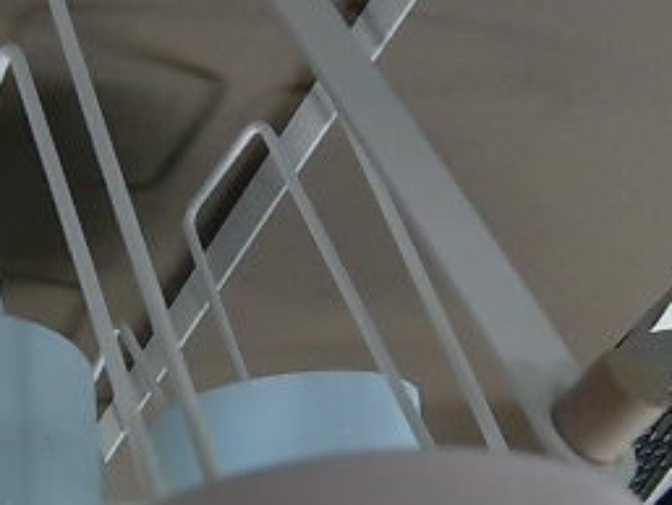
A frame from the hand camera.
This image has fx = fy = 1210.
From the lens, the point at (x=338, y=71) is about 24.9 cm away.
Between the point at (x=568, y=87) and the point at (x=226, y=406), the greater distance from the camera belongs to the point at (x=568, y=87).
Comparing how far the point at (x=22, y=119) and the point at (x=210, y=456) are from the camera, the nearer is the point at (x=210, y=456).
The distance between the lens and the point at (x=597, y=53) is 41.1 cm.
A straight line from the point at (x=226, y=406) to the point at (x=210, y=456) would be 9.1 cm long.
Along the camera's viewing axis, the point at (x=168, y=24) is 31.5 cm out.
